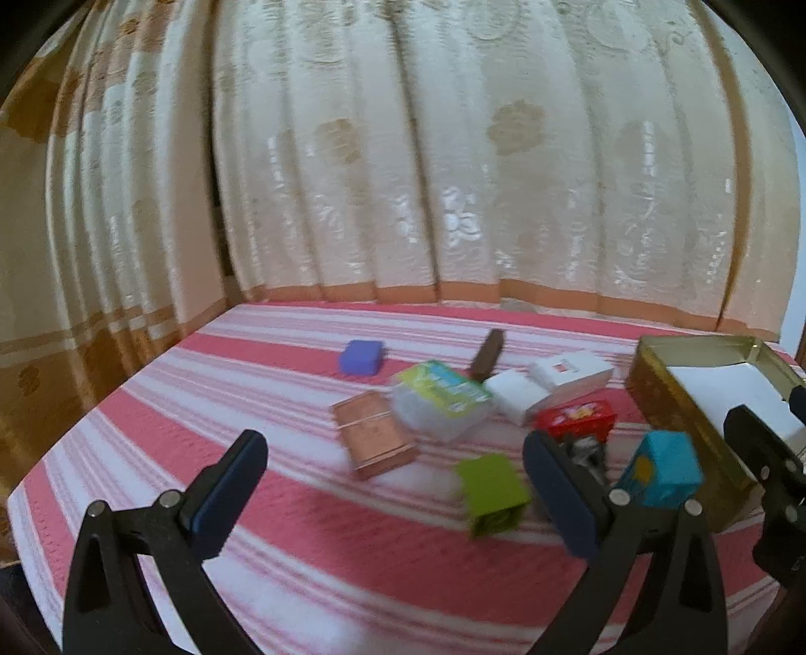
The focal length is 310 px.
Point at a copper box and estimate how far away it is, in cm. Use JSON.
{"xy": [375, 433], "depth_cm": 20.8}
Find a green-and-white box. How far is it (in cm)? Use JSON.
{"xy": [444, 400], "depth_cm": 22.0}
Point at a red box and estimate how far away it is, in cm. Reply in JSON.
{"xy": [577, 420], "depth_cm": 17.8}
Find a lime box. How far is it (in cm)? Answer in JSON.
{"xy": [491, 492], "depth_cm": 14.3}
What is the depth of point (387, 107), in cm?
31.0
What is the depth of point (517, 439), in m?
0.211
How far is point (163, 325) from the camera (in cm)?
55.5
